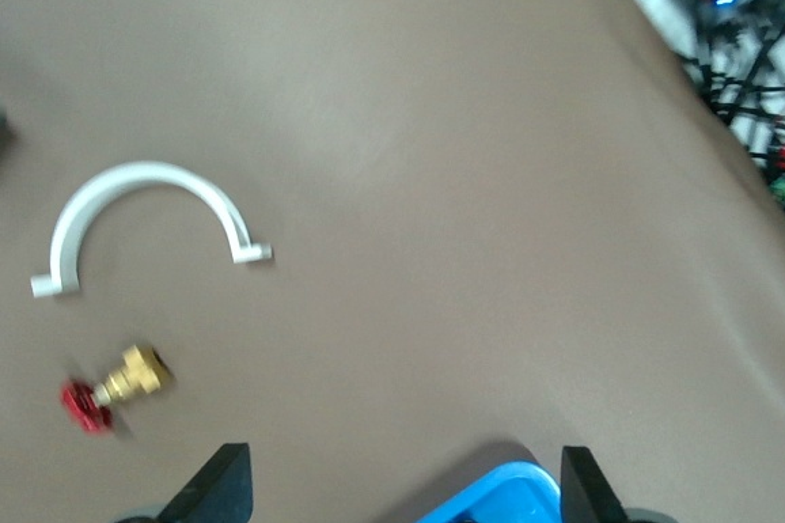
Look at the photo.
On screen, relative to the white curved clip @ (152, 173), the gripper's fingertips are lower.
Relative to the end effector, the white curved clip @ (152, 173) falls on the left.
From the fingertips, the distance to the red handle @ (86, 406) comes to 0.393 meters.
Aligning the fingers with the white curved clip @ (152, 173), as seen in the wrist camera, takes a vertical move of 0.124 meters up.
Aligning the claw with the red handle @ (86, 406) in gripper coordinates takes 0.283 meters left and 0.071 meters down.
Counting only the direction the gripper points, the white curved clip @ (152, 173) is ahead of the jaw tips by 0.298 meters.
